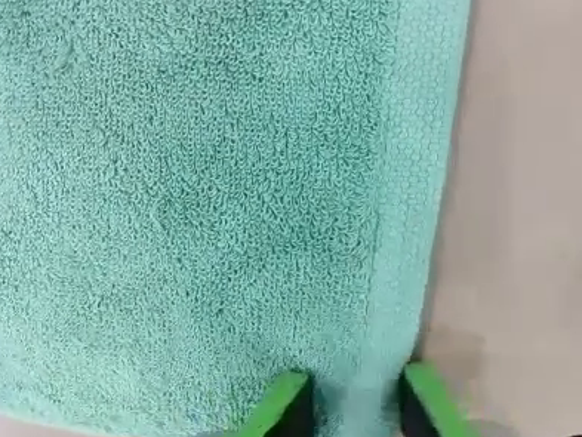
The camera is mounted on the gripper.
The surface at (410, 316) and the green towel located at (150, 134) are 0.084 meters apart.
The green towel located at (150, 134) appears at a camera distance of 0.133 meters.
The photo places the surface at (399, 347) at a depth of 0.143 meters.
